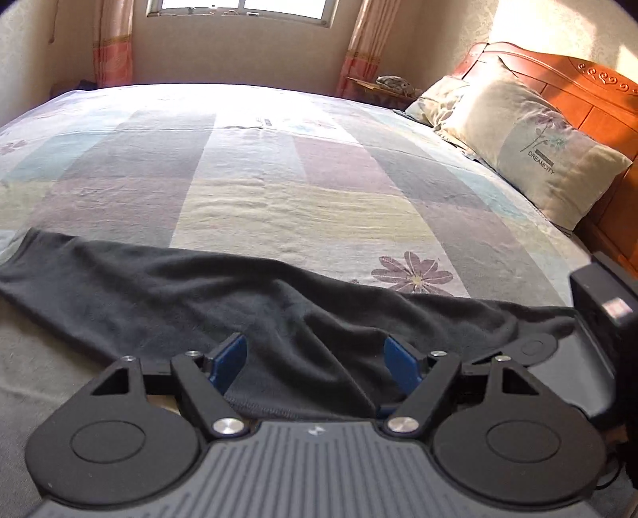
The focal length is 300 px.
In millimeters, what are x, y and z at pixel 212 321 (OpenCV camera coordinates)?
(-82, 41, 224)

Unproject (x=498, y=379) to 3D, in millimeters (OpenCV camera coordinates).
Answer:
(57, 35, 75)

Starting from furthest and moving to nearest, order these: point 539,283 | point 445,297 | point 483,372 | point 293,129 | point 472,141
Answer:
point 472,141, point 293,129, point 539,283, point 445,297, point 483,372

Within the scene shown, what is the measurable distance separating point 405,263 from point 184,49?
2295mm

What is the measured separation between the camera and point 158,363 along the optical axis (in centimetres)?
18.4

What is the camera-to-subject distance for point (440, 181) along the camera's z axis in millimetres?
602

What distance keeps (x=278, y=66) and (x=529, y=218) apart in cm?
205.0

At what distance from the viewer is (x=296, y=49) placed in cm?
178.9

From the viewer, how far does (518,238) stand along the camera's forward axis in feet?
1.64

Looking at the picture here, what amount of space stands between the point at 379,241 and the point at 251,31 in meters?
2.20

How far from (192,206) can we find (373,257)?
22.7cm

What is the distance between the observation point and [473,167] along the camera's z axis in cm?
81.8

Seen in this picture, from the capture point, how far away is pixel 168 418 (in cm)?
5.6

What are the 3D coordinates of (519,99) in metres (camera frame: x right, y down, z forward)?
(0.686, -0.573, 0.696)

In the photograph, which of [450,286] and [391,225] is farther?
[391,225]

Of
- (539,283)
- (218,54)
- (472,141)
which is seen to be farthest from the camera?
(218,54)

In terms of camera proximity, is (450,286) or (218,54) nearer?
(450,286)

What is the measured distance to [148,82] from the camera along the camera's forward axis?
1.65 metres

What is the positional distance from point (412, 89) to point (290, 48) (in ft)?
3.26

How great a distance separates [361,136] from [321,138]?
156 mm

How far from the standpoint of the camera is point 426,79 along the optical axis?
5.683 ft

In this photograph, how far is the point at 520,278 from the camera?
0.39 meters

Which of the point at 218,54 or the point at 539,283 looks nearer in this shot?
the point at 539,283
